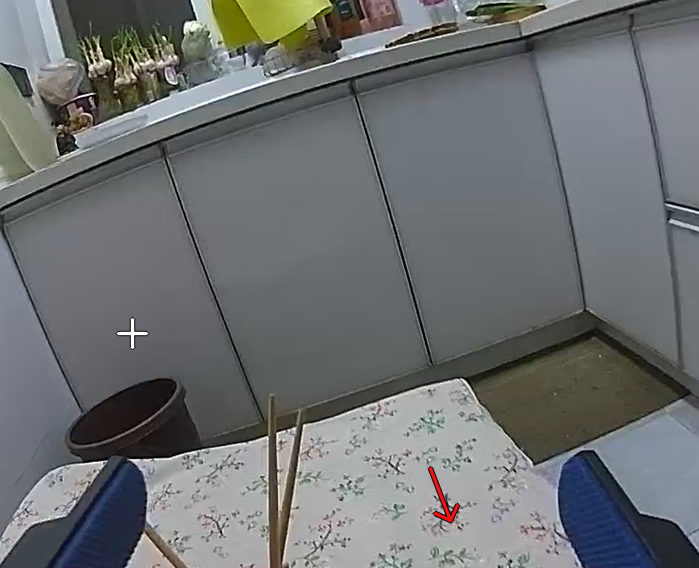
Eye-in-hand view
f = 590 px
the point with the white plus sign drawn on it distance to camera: 116.5 centimetres
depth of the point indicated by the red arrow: 49.0 centimetres
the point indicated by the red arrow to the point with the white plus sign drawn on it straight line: 87.6 centimetres
